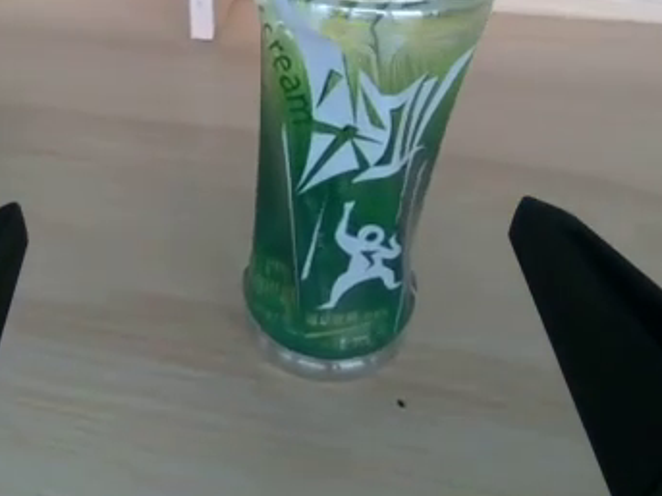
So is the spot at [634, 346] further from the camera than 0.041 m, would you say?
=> Yes
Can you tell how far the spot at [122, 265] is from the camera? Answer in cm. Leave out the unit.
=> 29
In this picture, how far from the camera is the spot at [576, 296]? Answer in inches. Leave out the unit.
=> 4
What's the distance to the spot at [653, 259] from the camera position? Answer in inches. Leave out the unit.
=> 13
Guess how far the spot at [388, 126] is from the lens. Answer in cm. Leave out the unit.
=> 17
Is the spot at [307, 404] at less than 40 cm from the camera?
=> Yes
